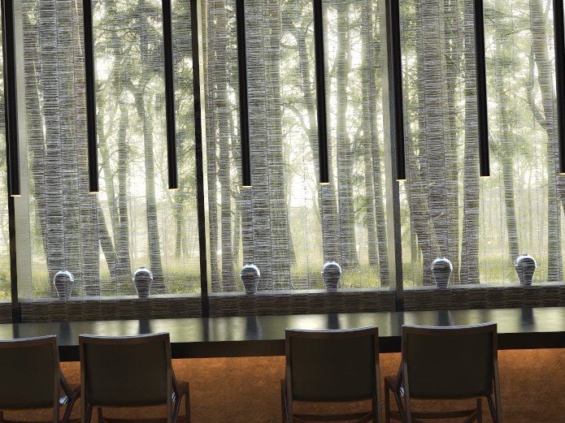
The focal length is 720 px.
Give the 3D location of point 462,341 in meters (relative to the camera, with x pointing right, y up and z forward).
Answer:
(0.88, -0.63, 3.57)

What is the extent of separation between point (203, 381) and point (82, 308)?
169cm

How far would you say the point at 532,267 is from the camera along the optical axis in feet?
18.5

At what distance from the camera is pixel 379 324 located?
4477 millimetres

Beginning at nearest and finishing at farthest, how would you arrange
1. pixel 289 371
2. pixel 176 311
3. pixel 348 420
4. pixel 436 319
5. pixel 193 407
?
pixel 289 371, pixel 348 420, pixel 193 407, pixel 436 319, pixel 176 311

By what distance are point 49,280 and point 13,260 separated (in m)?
0.32

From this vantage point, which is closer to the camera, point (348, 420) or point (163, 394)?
point (163, 394)

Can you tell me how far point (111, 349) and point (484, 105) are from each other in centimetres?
259

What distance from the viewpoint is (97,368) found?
3585 millimetres

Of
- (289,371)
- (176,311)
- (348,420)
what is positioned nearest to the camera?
(289,371)

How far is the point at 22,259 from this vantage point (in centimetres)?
566

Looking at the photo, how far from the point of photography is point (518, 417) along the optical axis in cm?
436

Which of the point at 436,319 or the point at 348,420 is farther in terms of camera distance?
the point at 436,319

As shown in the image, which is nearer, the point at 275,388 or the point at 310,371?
the point at 310,371

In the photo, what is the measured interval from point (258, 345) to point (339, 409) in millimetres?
733

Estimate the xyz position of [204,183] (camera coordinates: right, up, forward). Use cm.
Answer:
(-61, 22, 562)

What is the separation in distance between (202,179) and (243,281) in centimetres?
86

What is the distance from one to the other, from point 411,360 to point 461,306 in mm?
2141

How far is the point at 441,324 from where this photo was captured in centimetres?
441

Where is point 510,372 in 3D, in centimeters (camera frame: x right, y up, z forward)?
(135, -96, 436)

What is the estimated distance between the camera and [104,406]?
11.9 ft

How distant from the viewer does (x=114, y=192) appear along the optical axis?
5.61m

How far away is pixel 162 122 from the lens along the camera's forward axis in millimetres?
5620
